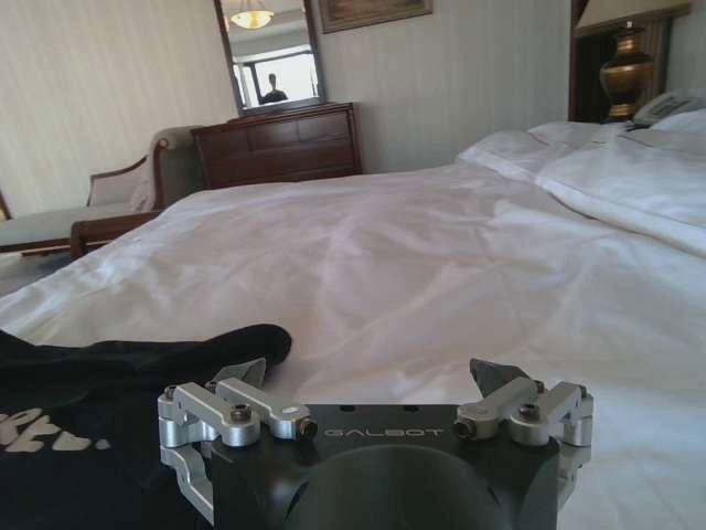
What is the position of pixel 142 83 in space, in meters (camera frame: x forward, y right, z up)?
(3.424, -1.638, 1.482)

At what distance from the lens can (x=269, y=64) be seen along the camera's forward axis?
3263mm

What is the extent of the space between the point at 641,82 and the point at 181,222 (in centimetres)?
207.9

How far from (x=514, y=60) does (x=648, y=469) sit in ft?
11.38

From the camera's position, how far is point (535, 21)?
9.945ft

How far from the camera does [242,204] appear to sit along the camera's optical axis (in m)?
1.27

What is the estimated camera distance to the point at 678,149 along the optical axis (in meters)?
0.76

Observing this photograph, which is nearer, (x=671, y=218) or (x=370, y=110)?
(x=671, y=218)

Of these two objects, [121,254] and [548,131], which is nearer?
[121,254]

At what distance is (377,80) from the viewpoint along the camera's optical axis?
128.41 inches

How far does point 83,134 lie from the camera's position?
3.61 metres

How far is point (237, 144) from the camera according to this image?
3.04m

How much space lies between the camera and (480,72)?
3177 mm

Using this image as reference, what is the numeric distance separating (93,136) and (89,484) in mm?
4035

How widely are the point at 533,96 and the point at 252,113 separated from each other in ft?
7.05

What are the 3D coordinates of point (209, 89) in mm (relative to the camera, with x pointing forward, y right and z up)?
(3395, -1096, 1413)

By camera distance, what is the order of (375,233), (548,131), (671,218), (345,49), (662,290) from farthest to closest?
(345,49) > (548,131) > (375,233) > (671,218) > (662,290)

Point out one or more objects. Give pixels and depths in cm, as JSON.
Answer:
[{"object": "shirt", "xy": [111, 387], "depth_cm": 43.9}]
